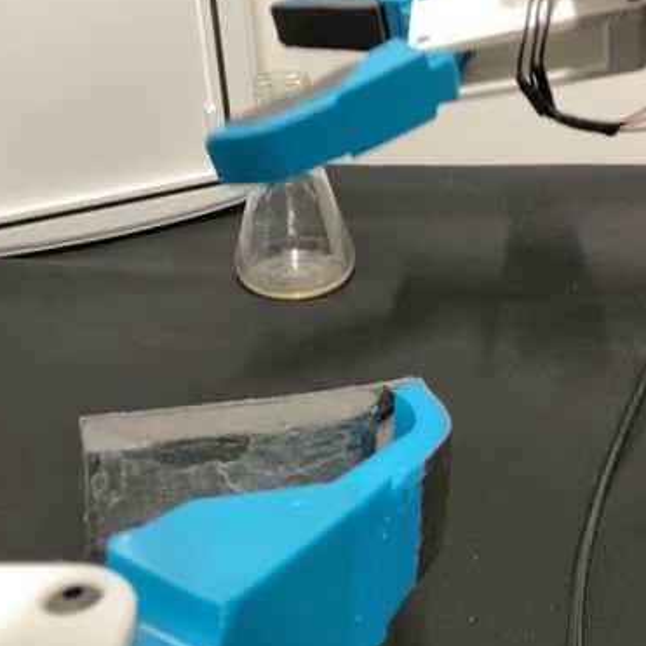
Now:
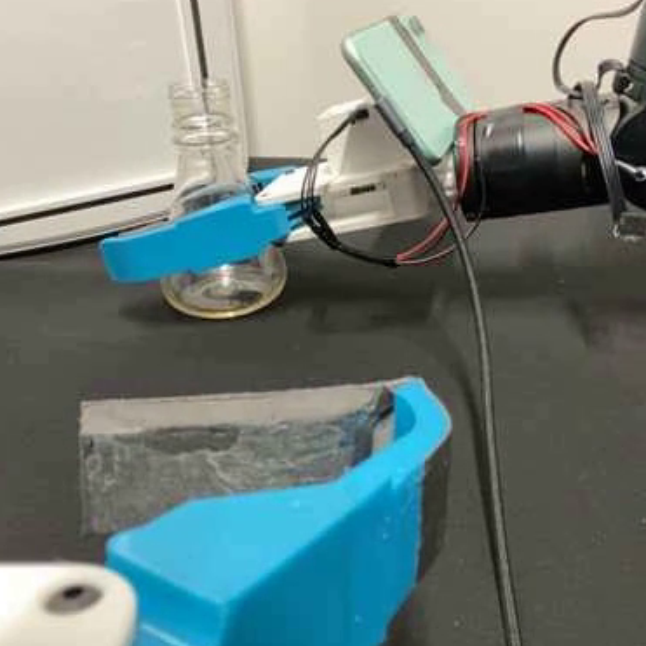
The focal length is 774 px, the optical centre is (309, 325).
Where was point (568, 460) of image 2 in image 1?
[583, 462]
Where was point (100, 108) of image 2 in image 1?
[119, 111]
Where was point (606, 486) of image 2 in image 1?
[621, 488]
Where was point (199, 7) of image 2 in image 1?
[218, 13]
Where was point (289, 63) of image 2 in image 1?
[306, 69]
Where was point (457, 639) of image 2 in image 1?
[473, 635]
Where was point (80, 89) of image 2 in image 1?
[101, 92]
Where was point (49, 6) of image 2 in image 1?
[72, 9]
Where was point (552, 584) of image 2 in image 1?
[568, 582]
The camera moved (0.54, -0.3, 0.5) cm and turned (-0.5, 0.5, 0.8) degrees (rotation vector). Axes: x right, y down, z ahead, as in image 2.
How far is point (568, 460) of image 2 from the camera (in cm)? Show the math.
In image 1: (583, 462)
Lens distortion: small
With the camera's turn undone = (583, 462) rotated by (0.5, -0.5, -0.8) degrees = (577, 451)
Shift in x = 577 - 568 = 9 px, too small to triangulate
Depth ≈ 33.7 cm
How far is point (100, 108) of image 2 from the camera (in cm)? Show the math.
In image 1: (119, 111)
Lens distortion: small
With the camera's turn undone = (119, 111) rotated by (0.5, -0.5, -0.8) degrees = (108, 106)
Shift in x = 108 - 100 = 8 px, too small to triangulate
Depth ≈ 58.7 cm
